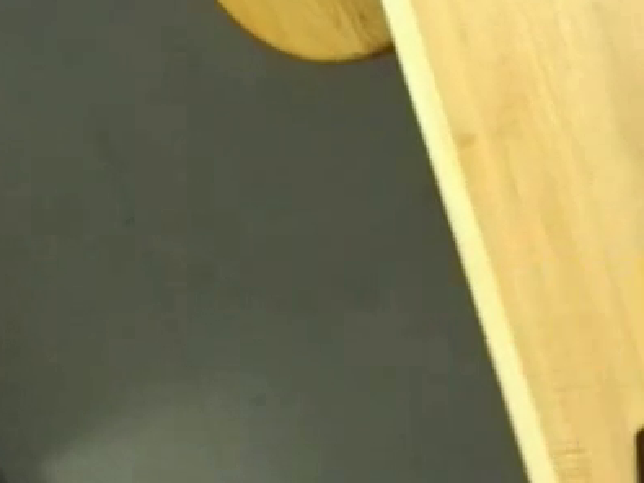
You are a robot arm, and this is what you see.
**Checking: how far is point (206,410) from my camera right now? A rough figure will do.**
7 ft.

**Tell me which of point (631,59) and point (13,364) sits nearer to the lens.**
Point (631,59).

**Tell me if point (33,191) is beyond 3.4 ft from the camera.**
Yes.

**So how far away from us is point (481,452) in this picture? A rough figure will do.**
6 ft.

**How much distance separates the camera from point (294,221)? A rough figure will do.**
7 ft.

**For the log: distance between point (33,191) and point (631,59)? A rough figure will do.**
6 ft.

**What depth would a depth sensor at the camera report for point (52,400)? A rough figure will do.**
8 ft.

